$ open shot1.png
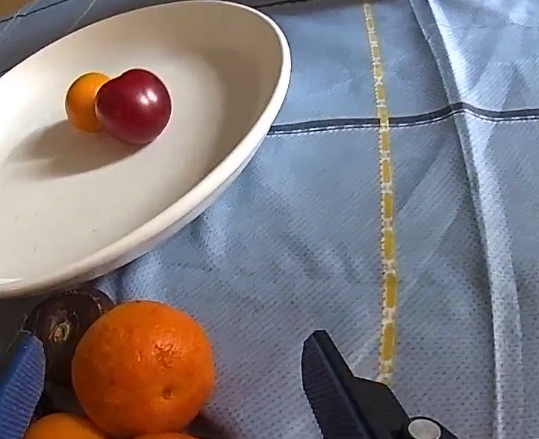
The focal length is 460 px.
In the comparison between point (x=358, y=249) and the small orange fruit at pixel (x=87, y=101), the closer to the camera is point (x=358, y=249).
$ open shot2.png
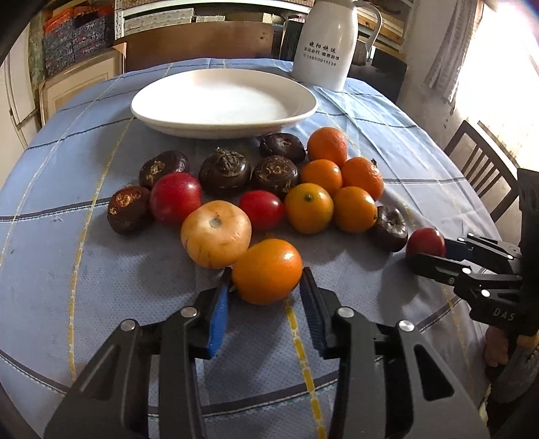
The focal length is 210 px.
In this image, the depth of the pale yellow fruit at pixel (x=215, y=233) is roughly 0.112 m.
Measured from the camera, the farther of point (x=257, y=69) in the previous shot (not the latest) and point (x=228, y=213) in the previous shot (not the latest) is point (x=257, y=69) in the previous shot (not the latest).
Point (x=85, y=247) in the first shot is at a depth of 0.206 m.
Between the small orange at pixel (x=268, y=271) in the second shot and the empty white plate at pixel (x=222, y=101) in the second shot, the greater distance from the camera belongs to the empty white plate.
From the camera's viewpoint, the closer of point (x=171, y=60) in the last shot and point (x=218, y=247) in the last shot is point (x=218, y=247) in the last shot.
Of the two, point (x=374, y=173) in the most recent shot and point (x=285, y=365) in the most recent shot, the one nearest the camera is point (x=285, y=365) in the most recent shot.
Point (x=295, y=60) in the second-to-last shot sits 0.283 m from the camera.
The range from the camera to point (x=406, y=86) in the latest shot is 1.011 m.
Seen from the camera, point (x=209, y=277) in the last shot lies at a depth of 0.126 m.
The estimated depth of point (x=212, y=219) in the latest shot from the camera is 0.117 m.
